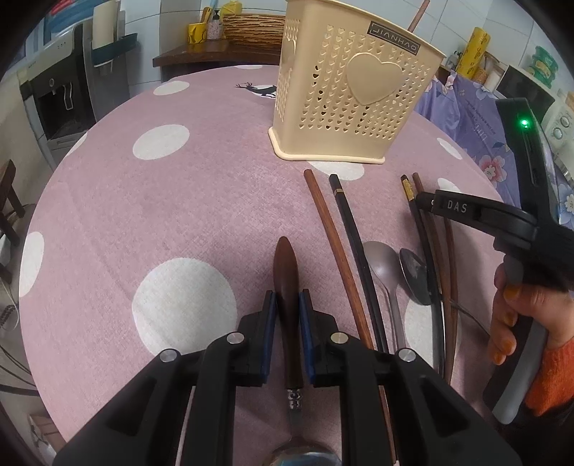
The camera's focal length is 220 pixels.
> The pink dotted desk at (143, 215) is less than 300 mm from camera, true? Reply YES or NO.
YES
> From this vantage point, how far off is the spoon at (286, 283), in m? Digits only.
0.124
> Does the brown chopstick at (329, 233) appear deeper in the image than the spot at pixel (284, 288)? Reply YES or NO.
YES
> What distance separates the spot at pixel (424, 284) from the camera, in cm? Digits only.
14.7
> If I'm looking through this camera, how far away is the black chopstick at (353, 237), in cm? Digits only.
16.0
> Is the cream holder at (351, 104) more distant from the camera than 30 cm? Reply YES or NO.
NO
